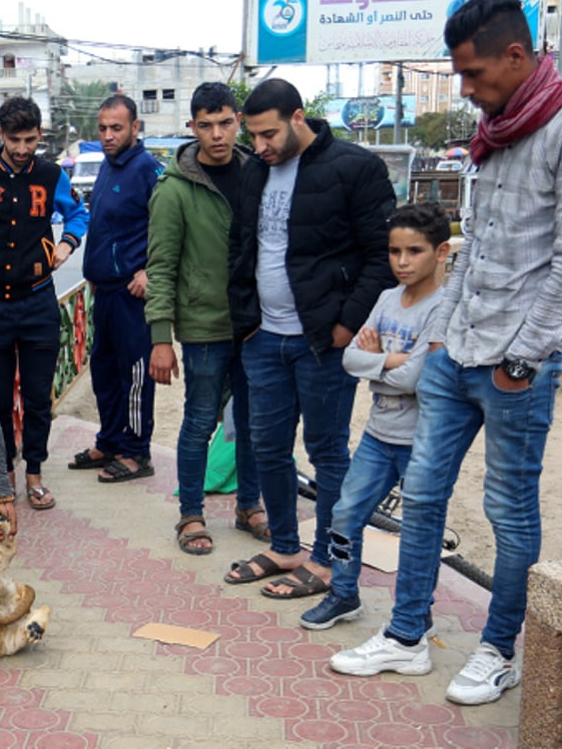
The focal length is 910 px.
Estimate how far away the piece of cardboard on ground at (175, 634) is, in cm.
323.4
